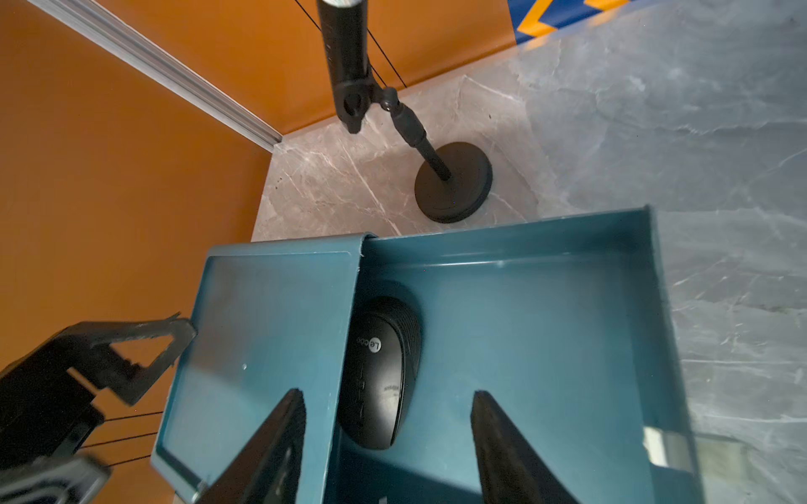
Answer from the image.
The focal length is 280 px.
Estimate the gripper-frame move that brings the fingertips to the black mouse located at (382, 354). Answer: 10 millimeters to the left, 62 millimeters down, 81 millimeters forward.
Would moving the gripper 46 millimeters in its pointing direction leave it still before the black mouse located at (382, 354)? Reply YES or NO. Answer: YES.
